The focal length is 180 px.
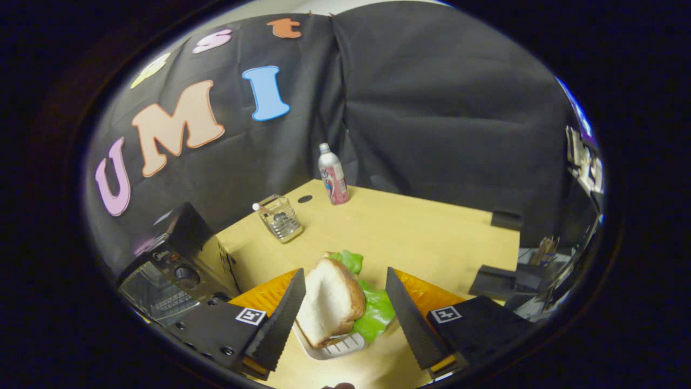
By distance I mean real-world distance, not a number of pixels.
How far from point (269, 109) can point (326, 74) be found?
390 millimetres

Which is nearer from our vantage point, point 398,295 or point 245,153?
point 398,295

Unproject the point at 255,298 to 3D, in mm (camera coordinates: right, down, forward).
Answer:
(-58, 68, 82)

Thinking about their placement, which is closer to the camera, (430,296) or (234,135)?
(430,296)

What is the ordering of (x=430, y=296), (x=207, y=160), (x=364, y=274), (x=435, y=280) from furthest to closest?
(x=207, y=160)
(x=364, y=274)
(x=435, y=280)
(x=430, y=296)

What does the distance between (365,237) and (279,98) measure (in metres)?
0.701

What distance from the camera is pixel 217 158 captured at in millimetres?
487

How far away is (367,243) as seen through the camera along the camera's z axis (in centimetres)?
33.6

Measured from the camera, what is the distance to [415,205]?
42.7cm

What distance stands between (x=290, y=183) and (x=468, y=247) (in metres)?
0.695

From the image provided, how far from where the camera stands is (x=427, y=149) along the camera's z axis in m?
0.663

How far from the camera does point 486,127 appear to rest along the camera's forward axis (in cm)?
45.0

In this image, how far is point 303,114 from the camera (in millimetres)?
673

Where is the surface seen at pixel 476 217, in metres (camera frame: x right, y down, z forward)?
(0.295, 0.042, 0.334)

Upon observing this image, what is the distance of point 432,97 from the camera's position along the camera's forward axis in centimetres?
52.1

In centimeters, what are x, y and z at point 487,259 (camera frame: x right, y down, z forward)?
(24.5, 11.8, 22.6)

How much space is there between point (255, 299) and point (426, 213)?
1.281ft

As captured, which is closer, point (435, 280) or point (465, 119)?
point (435, 280)

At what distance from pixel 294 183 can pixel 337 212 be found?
1.215 feet

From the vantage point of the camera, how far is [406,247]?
307 mm

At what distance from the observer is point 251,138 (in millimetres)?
561

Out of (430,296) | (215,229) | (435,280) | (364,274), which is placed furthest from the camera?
(215,229)

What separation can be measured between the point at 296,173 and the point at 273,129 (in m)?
0.244
